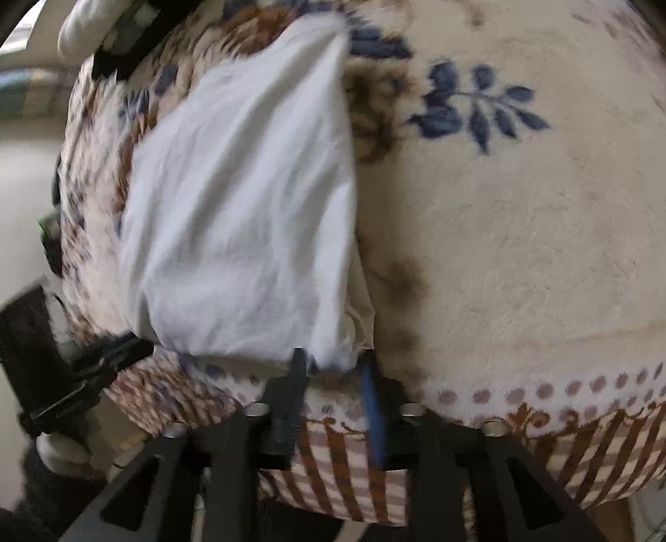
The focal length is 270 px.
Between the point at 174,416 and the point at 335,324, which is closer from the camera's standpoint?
the point at 335,324

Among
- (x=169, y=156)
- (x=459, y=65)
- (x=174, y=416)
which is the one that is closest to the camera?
(x=459, y=65)

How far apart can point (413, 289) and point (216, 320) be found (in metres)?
0.11

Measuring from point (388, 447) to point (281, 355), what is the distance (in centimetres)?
7.8

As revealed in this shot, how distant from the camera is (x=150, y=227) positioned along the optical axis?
156 mm

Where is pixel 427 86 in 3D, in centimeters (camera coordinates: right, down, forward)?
(4.8, -9.7, 11.0)

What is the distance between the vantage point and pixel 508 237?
0.343 feet

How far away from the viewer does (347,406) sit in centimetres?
15.2

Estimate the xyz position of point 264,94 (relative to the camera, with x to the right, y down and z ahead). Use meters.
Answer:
(-0.033, -0.083, 0.104)

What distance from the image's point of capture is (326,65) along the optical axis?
9.7cm

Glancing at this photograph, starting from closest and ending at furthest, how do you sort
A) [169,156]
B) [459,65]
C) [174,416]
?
[459,65] → [169,156] → [174,416]

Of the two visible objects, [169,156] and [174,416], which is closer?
[169,156]

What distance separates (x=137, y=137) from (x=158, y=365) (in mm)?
276

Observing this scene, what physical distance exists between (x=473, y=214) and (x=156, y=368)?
35.5 centimetres

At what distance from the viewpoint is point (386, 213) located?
0.423 ft

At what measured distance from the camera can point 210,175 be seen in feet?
0.40

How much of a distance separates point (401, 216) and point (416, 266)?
2.5 cm

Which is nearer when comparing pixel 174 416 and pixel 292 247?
pixel 292 247

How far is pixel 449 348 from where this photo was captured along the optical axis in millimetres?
121

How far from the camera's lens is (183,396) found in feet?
0.80

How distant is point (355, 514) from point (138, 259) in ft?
0.92

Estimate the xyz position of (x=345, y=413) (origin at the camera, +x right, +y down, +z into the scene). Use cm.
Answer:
(0.7, 9.0, 15.4)

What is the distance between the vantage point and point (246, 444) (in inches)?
2.36
